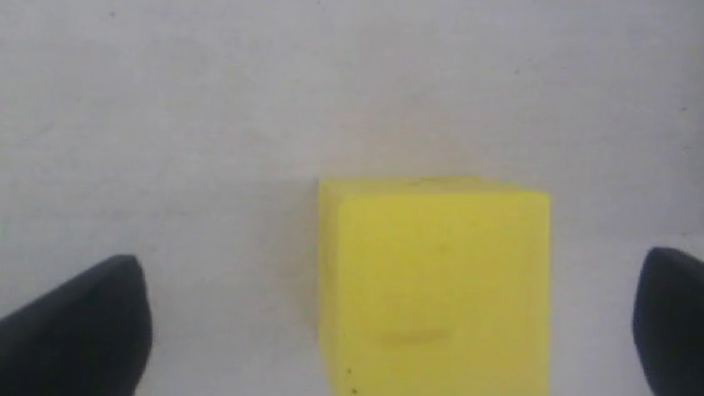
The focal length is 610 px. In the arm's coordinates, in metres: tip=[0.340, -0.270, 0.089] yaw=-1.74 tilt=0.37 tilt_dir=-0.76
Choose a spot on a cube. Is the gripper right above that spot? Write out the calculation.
Cube: at (434, 262)
Spot straight below the gripper: (371, 292)
Error right in the picture: about 0.017 m
Error up in the picture: about 0.007 m
Picture right, in the arm's axes = (cos(yaw), sin(yaw)) = (cos(-1.74), sin(-1.74)) = (-0.168, -0.986)
Picture up, in the arm's axes = (-sin(yaw), cos(yaw)) = (0.986, -0.168)
Move = error right * picture right + error up * picture up = 0.017 * (-0.168, -0.986) + 0.007 * (0.986, -0.168) = (0.004, -0.018) m
Target = tip + move = (0.340, -0.270) + (0.004, -0.018) = (0.344, -0.288) m
Distance to move = sqrt(0.004^2 + (-0.018)^2) = 0.018 m
Lined up (within 0.02 m)? 0.018 < 0.02, so yes
